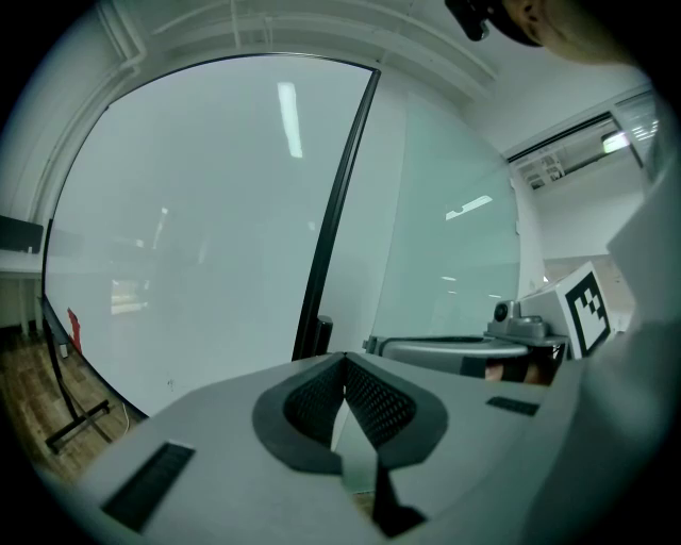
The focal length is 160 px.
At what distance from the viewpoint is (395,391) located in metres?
0.060

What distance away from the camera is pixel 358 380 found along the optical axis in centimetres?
8.9
